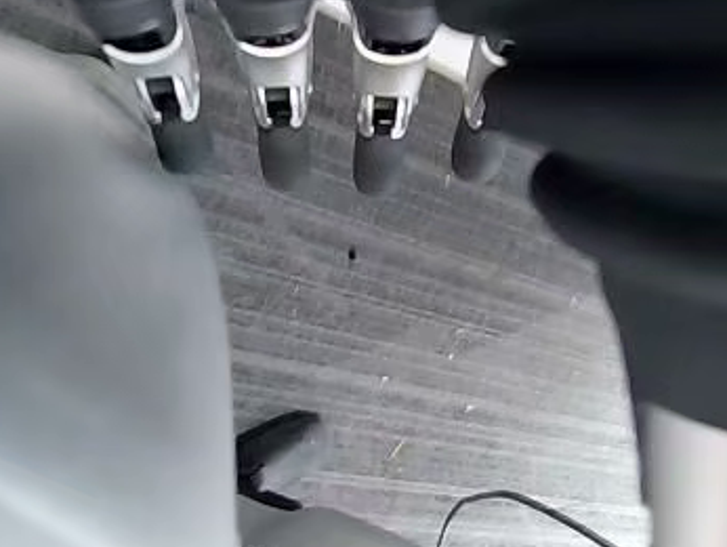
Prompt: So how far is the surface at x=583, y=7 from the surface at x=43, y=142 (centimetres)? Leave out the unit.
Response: 15.0

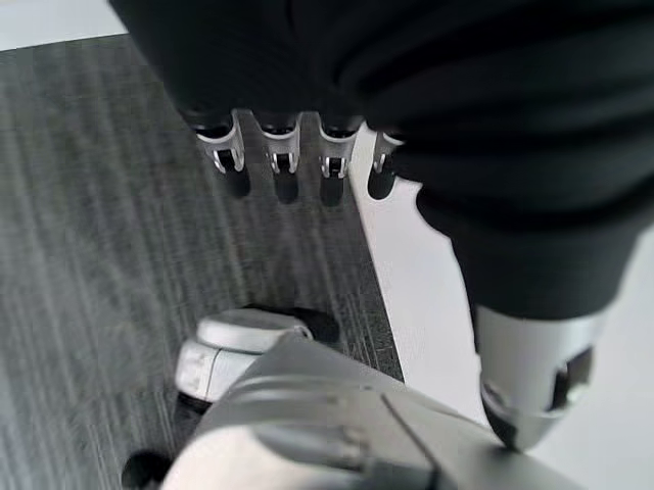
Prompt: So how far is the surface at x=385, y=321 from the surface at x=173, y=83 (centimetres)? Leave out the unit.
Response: 56.3

